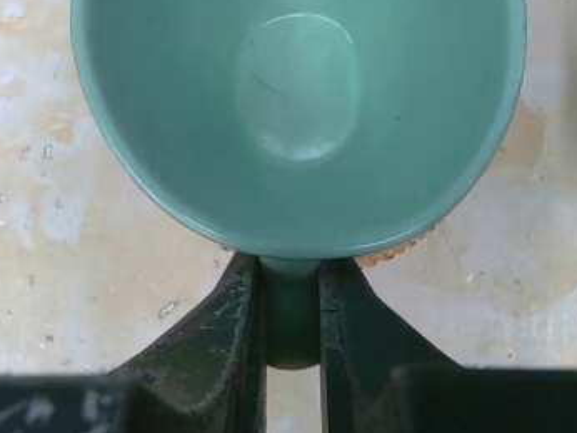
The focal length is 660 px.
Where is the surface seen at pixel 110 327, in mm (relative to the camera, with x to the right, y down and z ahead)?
(-50, 31, 190)

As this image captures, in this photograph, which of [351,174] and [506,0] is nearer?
[506,0]

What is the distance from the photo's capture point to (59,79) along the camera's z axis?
0.197m

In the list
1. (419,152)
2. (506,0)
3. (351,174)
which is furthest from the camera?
(351,174)

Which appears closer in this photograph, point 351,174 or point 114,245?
point 351,174

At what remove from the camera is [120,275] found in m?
0.191

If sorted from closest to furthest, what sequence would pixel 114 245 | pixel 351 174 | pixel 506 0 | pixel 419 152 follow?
pixel 506 0 → pixel 419 152 → pixel 351 174 → pixel 114 245

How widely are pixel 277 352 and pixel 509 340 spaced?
7.9cm

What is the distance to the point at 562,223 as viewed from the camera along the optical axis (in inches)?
7.11

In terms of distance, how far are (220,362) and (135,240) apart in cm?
10.9

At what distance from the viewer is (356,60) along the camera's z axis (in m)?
0.171

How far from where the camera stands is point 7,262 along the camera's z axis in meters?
0.194

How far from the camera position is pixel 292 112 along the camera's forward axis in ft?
0.573

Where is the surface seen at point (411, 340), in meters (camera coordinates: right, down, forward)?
(0.018, 0.018, 0.096)

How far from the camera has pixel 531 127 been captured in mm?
183

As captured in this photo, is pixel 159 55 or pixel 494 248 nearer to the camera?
pixel 159 55

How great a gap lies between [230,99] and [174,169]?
45mm

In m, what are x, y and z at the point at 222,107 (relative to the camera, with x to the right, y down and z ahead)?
(-0.017, -0.028, 0.166)

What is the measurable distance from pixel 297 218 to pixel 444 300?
6.4cm

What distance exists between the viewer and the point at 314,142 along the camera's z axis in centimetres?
17.5

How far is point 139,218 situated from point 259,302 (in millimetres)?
82

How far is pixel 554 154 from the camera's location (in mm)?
182
